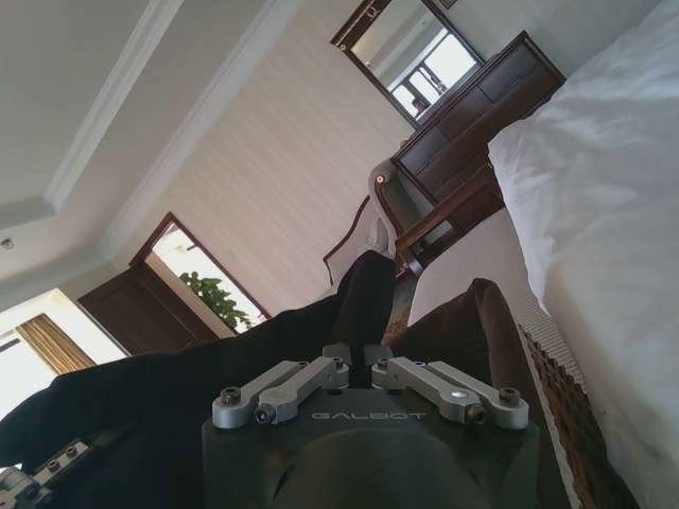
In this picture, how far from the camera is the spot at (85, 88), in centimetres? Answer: Approx. 262.5 cm.
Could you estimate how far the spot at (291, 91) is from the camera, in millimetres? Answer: Approx. 3520 mm.
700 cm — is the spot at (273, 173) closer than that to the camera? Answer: Yes.
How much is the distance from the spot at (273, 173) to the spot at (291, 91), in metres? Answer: Approx. 0.725 m.
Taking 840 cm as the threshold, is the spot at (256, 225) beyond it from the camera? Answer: No.
